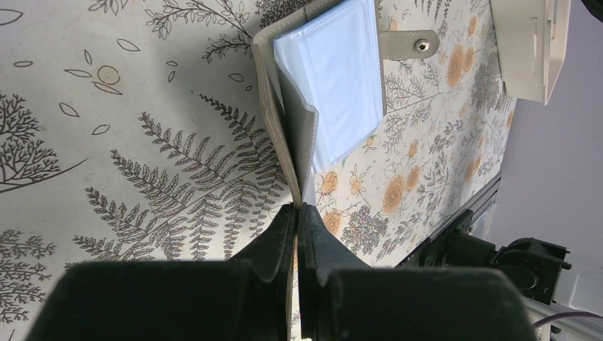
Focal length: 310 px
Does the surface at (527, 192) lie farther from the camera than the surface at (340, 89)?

yes

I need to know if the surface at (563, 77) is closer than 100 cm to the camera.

yes

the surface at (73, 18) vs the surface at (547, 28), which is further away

the surface at (547, 28)

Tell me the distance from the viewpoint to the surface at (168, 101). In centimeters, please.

13.7 cm

